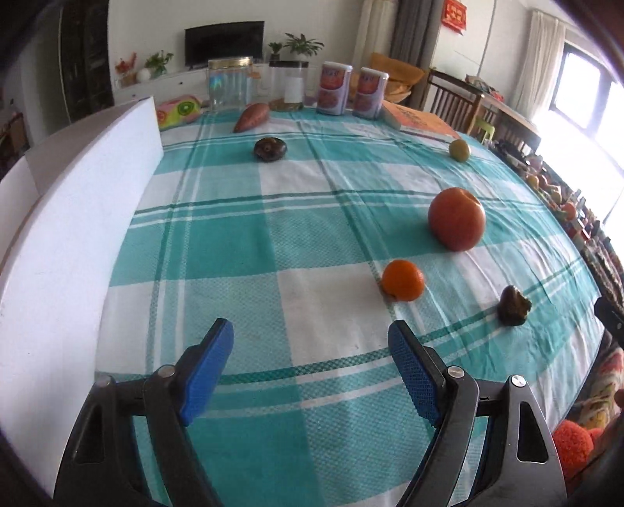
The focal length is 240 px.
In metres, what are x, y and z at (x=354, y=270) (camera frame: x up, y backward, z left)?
(-0.010, -0.197, -0.038)

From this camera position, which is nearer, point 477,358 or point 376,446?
point 376,446

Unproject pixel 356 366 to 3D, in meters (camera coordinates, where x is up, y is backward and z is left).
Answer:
(-0.072, -0.146, -0.032)

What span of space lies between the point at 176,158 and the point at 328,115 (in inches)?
12.96

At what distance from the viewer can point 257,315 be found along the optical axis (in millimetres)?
163

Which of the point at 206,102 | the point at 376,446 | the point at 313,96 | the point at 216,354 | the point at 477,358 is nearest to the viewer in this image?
the point at 216,354

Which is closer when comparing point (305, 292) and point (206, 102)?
point (305, 292)

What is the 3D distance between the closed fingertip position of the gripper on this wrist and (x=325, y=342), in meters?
0.035

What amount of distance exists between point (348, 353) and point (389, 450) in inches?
2.92

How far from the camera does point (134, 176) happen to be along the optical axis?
209mm

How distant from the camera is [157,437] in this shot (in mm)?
40

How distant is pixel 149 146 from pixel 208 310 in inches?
9.58

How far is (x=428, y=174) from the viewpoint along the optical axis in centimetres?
32.9

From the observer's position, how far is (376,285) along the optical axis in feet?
0.621

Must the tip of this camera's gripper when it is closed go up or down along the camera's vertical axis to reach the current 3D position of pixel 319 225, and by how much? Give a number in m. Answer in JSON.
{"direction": "up", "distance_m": 0.066}

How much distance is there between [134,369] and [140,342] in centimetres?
2.2

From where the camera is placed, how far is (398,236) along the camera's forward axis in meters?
0.230

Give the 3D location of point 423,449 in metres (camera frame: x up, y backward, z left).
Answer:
(-0.125, -0.107, -0.075)

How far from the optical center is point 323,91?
417mm

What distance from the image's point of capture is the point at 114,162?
159mm

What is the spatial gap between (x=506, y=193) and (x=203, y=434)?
0.593 m

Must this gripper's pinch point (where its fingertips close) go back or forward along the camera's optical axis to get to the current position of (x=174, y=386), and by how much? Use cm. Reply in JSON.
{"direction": "back", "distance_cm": 6.8}

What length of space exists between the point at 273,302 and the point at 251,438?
0.097m

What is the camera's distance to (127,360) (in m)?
0.123

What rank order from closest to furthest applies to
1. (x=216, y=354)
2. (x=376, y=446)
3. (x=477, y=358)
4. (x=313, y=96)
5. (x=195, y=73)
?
(x=216, y=354), (x=376, y=446), (x=477, y=358), (x=313, y=96), (x=195, y=73)

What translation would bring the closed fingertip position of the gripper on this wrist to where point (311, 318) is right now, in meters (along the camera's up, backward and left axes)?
(-0.008, -0.036, -0.002)

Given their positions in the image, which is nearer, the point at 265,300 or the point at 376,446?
the point at 376,446
